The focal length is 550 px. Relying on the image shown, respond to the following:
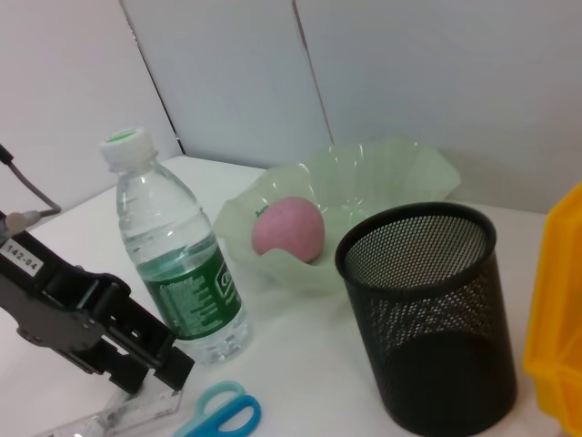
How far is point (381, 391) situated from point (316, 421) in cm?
4.8

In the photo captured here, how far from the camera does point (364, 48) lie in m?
0.510

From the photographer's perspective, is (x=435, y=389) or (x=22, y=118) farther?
(x=22, y=118)

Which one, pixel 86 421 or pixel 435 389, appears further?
pixel 86 421

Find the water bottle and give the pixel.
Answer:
[173, 259]

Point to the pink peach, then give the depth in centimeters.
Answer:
(288, 228), 46.4 centimeters

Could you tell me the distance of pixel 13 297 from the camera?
32.5 centimetres

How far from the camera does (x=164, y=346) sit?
36.4 centimetres

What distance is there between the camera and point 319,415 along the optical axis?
0.338 metres

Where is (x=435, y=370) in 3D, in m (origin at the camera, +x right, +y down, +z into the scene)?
(0.069, 0.076, 0.278)

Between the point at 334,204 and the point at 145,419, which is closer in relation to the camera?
the point at 145,419

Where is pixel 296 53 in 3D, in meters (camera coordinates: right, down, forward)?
(0.000, -0.176, 0.584)

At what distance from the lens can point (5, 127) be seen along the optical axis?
0.761 metres

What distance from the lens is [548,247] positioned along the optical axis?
239 mm

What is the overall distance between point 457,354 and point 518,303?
12.2 centimetres

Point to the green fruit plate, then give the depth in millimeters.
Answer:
[382,173], 539 millimeters

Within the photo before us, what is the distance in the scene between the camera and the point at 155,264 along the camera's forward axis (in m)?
0.372

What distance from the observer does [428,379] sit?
0.281 meters

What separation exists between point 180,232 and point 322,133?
29.3cm

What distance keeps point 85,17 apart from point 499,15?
614 millimetres
